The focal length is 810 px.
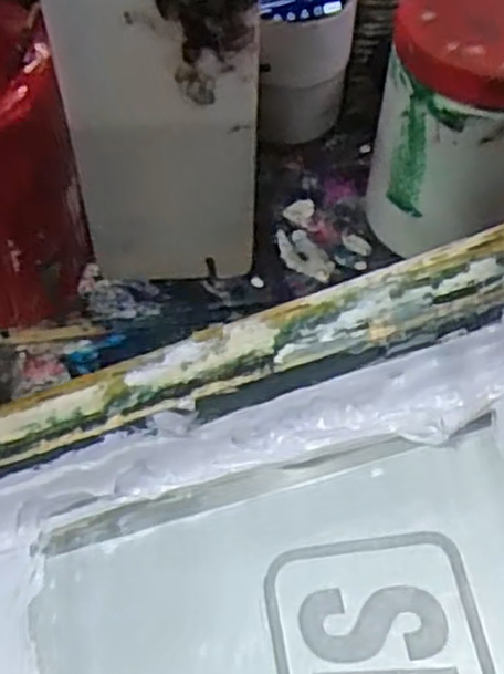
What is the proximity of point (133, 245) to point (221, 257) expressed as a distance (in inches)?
2.12

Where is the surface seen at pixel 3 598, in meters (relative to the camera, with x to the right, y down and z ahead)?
(-0.103, 0.109, 0.326)

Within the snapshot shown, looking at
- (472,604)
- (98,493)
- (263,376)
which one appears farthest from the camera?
(98,493)

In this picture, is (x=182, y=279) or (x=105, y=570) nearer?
(x=105, y=570)

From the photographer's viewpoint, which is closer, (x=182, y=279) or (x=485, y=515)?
(x=485, y=515)

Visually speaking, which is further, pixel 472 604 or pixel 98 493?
pixel 98 493

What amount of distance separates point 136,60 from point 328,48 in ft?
0.620

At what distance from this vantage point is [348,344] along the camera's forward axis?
28.4 cm

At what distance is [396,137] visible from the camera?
0.459m

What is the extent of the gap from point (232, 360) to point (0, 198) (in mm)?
178

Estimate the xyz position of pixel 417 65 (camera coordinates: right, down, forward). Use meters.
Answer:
(0.082, -0.133, 0.418)

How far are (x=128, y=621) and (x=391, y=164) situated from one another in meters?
0.296

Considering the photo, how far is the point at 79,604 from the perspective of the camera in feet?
1.022

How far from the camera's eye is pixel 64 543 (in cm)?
32.9

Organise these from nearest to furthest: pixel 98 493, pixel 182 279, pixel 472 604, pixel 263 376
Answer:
pixel 472 604 < pixel 263 376 < pixel 98 493 < pixel 182 279

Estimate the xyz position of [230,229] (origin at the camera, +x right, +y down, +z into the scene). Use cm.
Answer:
(-1.3, -6.1, 48.2)

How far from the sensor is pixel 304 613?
0.913ft

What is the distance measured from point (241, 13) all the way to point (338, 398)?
0.177 m

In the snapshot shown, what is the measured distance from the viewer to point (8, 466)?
0.312 metres

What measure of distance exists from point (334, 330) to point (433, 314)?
35mm

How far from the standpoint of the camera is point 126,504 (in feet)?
1.069

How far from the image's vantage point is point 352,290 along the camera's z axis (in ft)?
0.966

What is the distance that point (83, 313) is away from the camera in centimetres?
49.2
